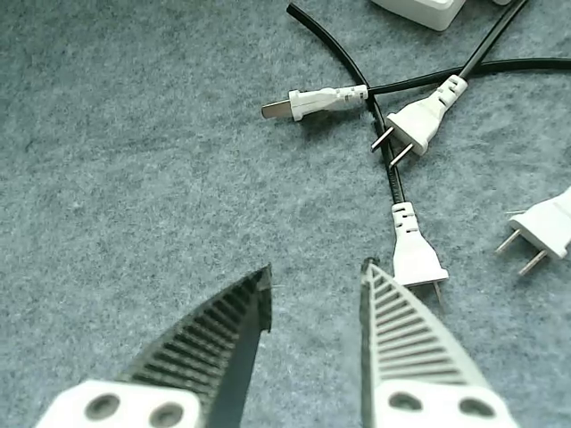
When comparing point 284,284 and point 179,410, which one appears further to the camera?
point 284,284

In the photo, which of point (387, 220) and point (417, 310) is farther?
point (387, 220)

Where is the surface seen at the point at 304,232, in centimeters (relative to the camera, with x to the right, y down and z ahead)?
(1.0, 0.9, 20.2)

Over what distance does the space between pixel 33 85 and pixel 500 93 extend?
0.285 m

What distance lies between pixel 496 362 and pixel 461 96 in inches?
4.80

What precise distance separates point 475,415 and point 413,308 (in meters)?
0.034

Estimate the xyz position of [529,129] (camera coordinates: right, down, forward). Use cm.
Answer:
(11.1, -3.8, 18.4)

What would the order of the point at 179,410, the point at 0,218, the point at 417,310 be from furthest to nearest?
the point at 0,218, the point at 417,310, the point at 179,410

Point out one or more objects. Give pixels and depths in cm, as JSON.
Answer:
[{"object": "plug", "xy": [417, 259], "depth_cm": 17.6}]

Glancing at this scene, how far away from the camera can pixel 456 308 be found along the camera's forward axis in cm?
17.8

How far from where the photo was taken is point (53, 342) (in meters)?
0.228

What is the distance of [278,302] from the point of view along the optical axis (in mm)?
199

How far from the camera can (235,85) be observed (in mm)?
230

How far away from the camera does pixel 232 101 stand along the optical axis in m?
0.229

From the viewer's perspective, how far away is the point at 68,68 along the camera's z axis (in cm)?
26.7

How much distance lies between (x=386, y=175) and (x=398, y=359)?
0.403ft

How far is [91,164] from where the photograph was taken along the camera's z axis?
0.807ft

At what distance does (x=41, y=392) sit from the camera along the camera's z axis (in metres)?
0.224
